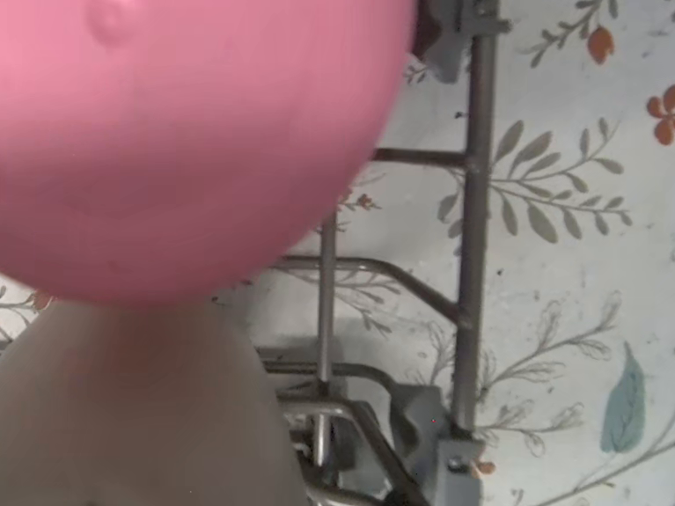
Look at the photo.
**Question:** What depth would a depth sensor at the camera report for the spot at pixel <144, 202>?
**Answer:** Close to 6 cm.

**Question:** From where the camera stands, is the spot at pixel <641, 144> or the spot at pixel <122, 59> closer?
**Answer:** It's the spot at pixel <122, 59>.

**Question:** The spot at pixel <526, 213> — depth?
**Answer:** Close to 23 cm.

